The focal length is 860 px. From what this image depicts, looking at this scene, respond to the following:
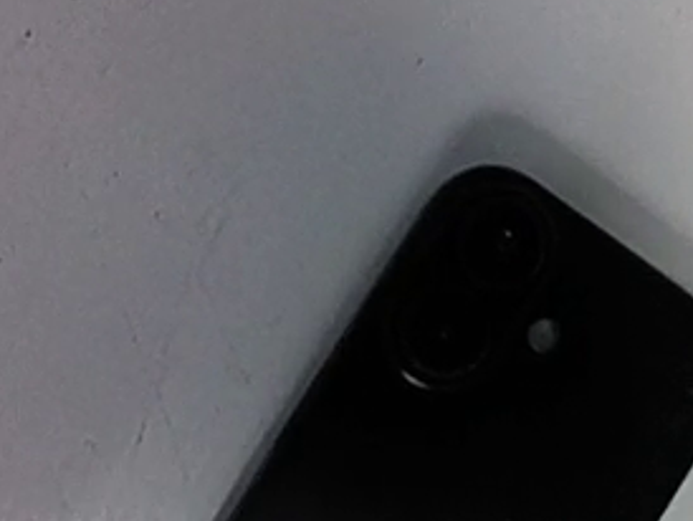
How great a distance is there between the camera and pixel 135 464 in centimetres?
15.3

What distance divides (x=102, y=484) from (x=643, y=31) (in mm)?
135

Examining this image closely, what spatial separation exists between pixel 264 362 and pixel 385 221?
0.034 metres

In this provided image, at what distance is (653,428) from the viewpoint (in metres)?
0.156

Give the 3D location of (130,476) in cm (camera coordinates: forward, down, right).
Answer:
(15.2, 3.9, -4.0)

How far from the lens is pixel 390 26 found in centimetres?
15.6

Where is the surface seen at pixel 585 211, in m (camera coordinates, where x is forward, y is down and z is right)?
(0.160, -0.010, 0.045)

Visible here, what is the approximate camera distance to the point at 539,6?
0.520ft

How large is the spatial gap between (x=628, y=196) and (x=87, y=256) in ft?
0.335

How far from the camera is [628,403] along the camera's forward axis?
15.5cm

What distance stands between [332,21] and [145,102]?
3.7 centimetres

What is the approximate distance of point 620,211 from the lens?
0.528 feet

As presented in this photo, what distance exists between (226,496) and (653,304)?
0.088m

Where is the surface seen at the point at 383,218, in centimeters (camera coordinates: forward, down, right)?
(15.6, -0.8, 0.7)

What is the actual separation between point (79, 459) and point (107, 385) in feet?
0.049

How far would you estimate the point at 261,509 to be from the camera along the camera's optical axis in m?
0.149

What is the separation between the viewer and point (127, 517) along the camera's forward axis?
15.2 centimetres

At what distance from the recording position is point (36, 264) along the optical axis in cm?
15.0
